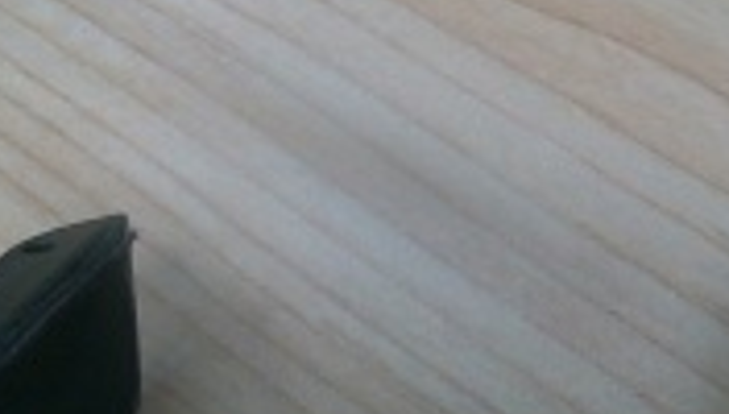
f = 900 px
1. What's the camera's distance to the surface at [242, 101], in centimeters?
about 12.9 centimeters
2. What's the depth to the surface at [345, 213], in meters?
about 0.120 meters
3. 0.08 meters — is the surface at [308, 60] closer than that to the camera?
no
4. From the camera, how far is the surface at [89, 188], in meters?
about 0.125 meters
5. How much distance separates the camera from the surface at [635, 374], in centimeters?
about 10.9 centimeters
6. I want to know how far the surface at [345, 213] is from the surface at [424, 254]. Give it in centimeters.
about 1.2 centimeters
